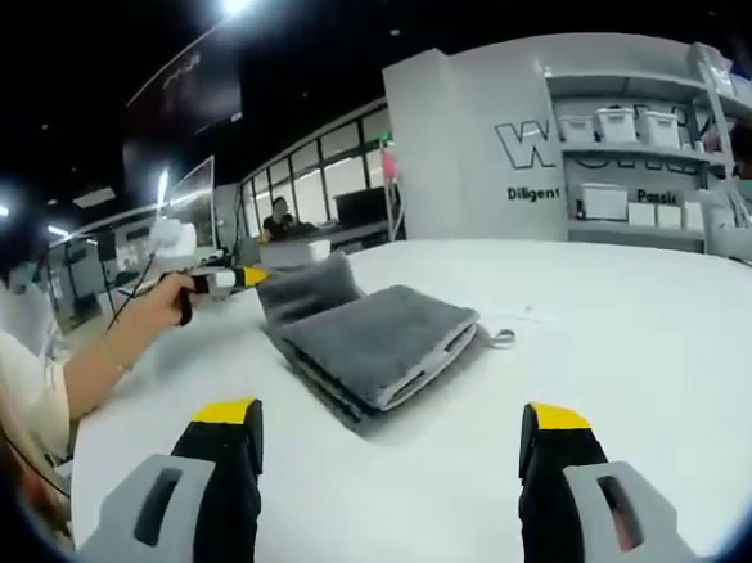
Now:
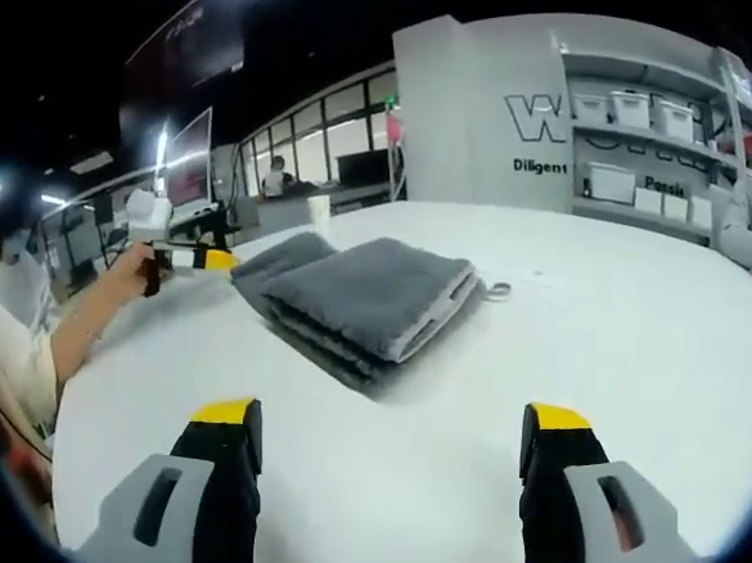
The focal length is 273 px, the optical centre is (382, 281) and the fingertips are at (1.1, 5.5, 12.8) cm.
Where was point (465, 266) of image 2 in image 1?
[469, 314]
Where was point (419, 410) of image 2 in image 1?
[416, 451]
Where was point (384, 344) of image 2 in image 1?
[372, 393]
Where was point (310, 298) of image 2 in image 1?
[317, 346]
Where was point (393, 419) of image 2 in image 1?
[393, 460]
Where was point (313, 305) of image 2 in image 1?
[319, 352]
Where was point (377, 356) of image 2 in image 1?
[365, 403]
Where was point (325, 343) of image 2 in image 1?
[328, 388]
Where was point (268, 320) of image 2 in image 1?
[288, 362]
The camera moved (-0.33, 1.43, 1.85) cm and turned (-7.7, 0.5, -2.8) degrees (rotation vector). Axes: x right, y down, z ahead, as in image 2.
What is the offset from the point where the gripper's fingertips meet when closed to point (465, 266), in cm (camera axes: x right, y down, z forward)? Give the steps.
Same point in image 1: (469, 314)
Lens distortion: too large to triangulate
Depth: about 24.8 cm
Right of the camera: about 7.8 cm
Down from the camera: about -1.4 cm
Offset = (right, down, depth) - fingertips = (7.8, -1.4, 24.8) - (1.1, 5.5, 12.8) = (6.7, -6.9, 12.0) cm
Between the fingers? no
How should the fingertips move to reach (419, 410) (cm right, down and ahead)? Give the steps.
Same point in image 1: (416, 451)
Lens distortion: too large to triangulate
Depth: about 16.1 cm
Right of the camera: about 2.4 cm
Down from the camera: about 8.3 cm
Offset = (right, down, depth) - fingertips = (2.4, 8.3, 16.1) - (1.1, 5.5, 12.8) = (1.3, 2.8, 3.3) cm
Between the fingers? no
